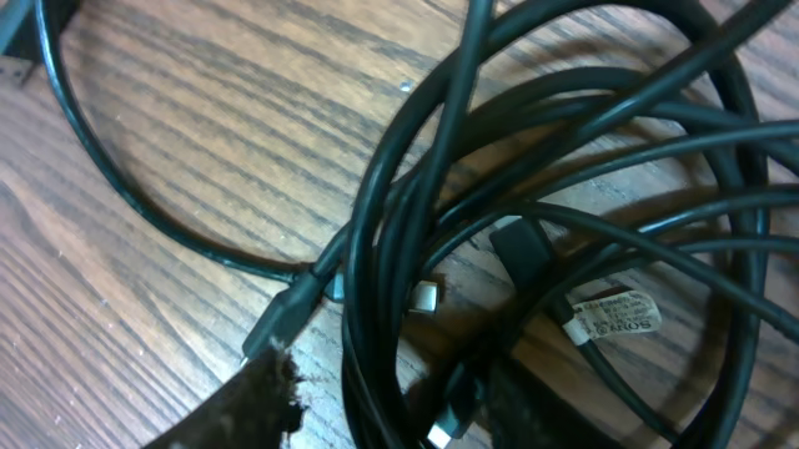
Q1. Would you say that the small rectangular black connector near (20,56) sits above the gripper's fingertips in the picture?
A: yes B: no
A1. A

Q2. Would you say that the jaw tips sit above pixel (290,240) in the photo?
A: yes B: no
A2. B

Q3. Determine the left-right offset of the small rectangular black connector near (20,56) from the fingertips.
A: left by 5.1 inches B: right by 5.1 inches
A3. A

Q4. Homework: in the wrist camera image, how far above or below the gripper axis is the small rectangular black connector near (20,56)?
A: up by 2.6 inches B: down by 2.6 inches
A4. A

